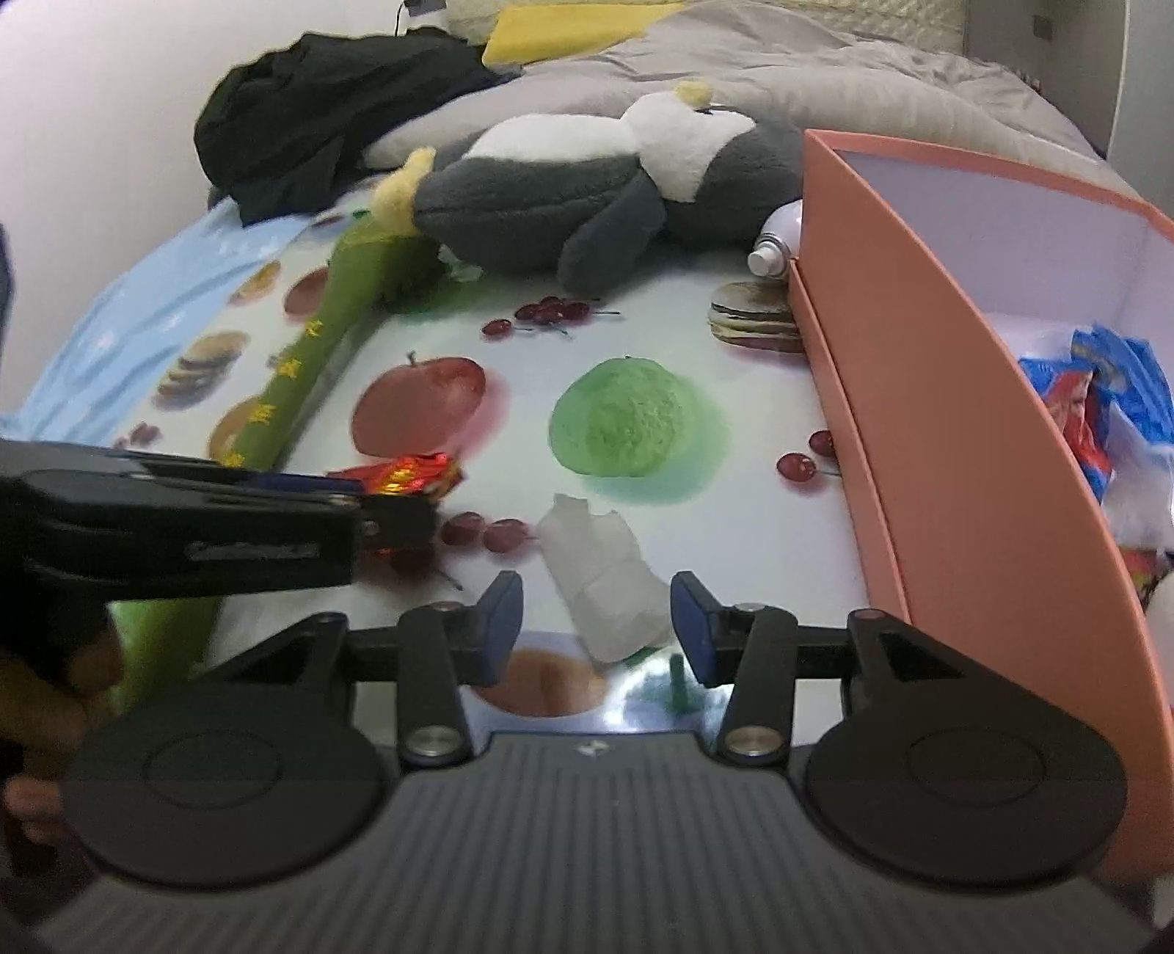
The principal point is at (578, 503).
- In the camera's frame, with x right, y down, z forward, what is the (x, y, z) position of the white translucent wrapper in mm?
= (2, 45, 191)
